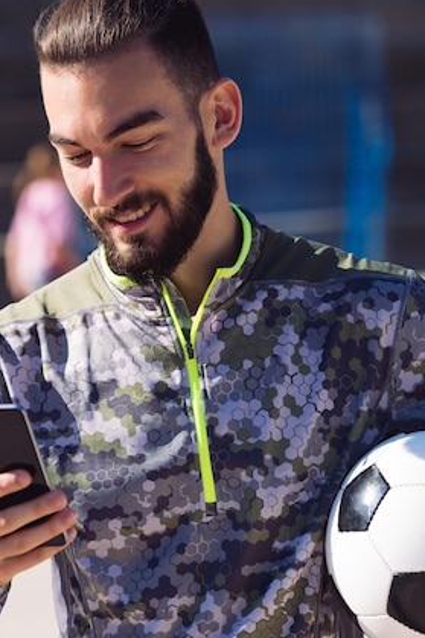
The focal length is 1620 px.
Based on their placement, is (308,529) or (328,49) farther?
(328,49)

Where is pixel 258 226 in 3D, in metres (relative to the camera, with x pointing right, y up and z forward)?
(0.06, 0.12, 2.17)

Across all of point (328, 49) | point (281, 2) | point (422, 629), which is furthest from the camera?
point (281, 2)

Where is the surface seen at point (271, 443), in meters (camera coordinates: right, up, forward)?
(0.07, -0.16, 2.02)

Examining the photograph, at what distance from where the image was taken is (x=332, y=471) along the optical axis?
6.83 ft

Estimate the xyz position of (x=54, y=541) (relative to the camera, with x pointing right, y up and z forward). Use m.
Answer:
(-0.18, -0.25, 1.80)

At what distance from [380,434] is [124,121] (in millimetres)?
529

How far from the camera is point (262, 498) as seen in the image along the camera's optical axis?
2011 millimetres

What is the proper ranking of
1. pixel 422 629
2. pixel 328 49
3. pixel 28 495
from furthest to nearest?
1. pixel 328 49
2. pixel 422 629
3. pixel 28 495

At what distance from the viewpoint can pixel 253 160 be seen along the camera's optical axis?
12101 millimetres

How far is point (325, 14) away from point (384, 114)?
3339mm

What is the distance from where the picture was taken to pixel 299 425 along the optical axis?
2035mm

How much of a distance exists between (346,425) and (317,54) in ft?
36.0

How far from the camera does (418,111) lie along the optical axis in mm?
14974

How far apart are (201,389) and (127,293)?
16 cm

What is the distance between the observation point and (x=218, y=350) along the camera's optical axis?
2.04m

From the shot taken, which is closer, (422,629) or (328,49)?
(422,629)

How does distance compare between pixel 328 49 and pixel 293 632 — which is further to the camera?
pixel 328 49

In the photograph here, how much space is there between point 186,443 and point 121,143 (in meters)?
0.38

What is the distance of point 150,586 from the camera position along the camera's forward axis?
1.99 m

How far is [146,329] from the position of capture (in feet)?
6.73

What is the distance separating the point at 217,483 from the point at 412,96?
544 inches

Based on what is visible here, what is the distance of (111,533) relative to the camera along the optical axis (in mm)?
2004
